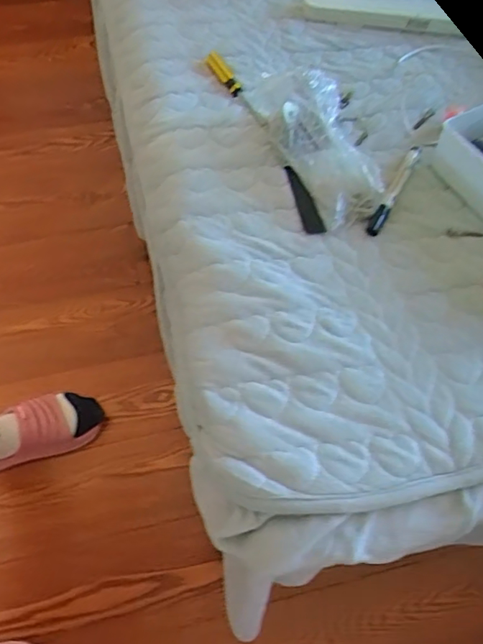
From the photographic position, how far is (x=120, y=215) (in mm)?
1085

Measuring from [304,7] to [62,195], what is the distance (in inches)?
24.95

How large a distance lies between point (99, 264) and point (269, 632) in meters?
0.70

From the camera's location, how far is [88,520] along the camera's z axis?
86.0 centimetres

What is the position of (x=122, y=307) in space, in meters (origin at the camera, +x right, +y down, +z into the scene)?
(-0.224, -0.026, 1.008)

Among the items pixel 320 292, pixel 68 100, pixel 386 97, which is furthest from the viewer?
pixel 68 100

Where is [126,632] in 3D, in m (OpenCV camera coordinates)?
(-0.171, 0.460, 0.799)

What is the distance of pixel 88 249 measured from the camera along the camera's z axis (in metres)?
1.06

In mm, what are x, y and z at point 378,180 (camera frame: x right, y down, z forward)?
(152, -157, 590)

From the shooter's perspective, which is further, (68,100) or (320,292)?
(68,100)

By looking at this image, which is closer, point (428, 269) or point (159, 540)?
point (428, 269)

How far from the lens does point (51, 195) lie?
1135mm

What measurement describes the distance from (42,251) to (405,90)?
29.04 inches

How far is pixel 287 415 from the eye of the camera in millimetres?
465

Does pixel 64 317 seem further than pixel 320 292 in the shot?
Yes

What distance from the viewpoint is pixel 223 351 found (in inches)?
19.46

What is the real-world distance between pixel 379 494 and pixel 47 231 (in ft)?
2.93

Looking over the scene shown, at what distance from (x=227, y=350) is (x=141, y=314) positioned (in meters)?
0.54

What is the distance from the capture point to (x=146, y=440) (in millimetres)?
912

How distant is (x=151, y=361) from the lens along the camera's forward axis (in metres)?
0.96

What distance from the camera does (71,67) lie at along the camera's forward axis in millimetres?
1207

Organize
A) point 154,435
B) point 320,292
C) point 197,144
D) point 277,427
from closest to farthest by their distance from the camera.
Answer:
point 277,427 < point 320,292 < point 197,144 < point 154,435

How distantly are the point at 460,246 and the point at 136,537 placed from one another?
2.125 ft
